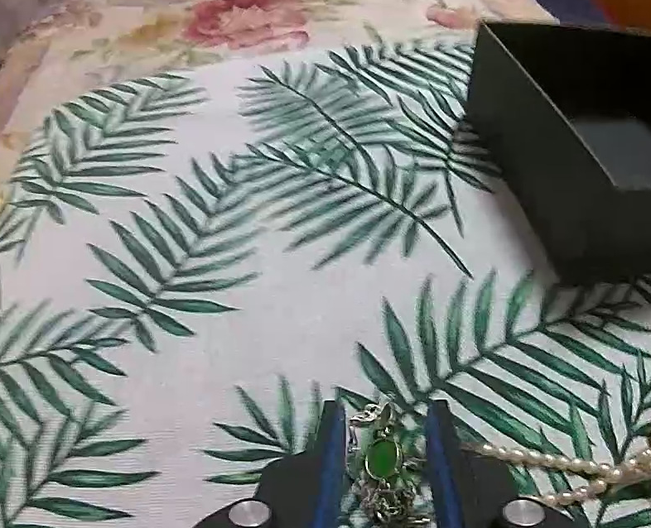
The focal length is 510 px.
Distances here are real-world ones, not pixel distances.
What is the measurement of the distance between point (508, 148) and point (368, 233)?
0.256 feet

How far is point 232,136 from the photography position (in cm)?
26.0

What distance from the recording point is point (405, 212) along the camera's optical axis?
0.220 meters

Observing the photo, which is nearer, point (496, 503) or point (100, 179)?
point (496, 503)

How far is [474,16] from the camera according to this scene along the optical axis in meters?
1.017

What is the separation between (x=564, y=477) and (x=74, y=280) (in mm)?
207

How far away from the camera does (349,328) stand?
0.603 ft

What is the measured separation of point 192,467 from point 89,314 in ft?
0.264

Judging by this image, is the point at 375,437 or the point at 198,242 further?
the point at 198,242

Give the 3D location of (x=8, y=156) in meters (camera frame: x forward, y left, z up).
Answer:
(0.644, 0.478, 0.164)

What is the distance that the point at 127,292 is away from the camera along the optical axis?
19.9 centimetres

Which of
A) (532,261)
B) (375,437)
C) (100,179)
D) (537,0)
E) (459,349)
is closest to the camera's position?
(375,437)

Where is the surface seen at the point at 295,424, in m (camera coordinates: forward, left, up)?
(0.161, 0.011, -0.052)

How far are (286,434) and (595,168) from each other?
0.449 feet

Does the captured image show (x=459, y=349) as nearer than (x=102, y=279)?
Yes

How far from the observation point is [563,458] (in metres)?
0.146

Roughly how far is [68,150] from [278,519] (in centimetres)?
26.1

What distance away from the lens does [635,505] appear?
0.132 meters

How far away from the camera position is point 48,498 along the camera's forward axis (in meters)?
0.144

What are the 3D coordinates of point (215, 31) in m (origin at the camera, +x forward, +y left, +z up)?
(0.984, 0.242, 0.492)

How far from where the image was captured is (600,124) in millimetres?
259

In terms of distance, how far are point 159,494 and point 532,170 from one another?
0.190m

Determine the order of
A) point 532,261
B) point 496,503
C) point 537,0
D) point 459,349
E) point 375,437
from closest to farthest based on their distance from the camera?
point 496,503 < point 375,437 < point 459,349 < point 532,261 < point 537,0
